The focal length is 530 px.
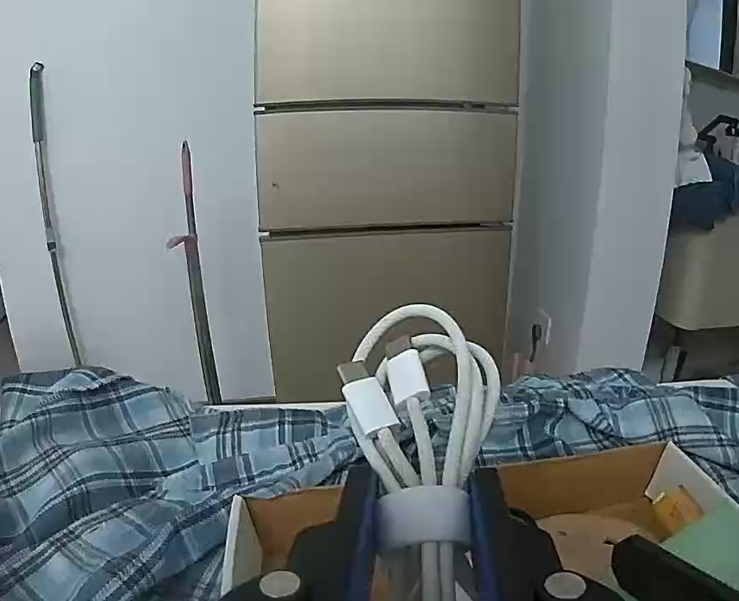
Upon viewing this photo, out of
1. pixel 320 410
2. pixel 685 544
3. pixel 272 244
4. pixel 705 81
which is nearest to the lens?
pixel 685 544

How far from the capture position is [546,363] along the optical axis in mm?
1496

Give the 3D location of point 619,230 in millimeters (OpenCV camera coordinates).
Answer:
(616, -184, 1210)

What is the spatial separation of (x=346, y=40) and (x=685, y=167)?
92.7cm

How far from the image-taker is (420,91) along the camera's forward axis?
0.967 metres

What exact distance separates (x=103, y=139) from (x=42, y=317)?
595 mm

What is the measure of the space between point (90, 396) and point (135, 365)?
138.6 cm

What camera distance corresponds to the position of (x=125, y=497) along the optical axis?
10.53 inches

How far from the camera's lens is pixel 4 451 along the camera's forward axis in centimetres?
25.5

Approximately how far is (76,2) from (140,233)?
0.750m

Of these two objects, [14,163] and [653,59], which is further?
[14,163]

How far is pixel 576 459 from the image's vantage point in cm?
25.4

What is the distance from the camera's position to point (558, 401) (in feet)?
1.106

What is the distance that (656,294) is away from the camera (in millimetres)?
1402

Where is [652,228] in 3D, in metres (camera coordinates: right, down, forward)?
(0.719, -0.197, 1.218)

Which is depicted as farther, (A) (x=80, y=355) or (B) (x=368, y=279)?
(A) (x=80, y=355)

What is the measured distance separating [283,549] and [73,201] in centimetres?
148.7

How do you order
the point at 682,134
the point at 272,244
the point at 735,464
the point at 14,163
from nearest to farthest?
1. the point at 735,464
2. the point at 272,244
3. the point at 682,134
4. the point at 14,163

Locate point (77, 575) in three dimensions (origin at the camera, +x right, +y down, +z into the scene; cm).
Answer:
(-14.3, 12.5, 19.9)

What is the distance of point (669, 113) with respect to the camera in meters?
1.116

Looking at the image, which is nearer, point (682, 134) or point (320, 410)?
point (320, 410)

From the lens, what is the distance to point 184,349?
1.594m

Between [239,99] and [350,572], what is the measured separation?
1.477m
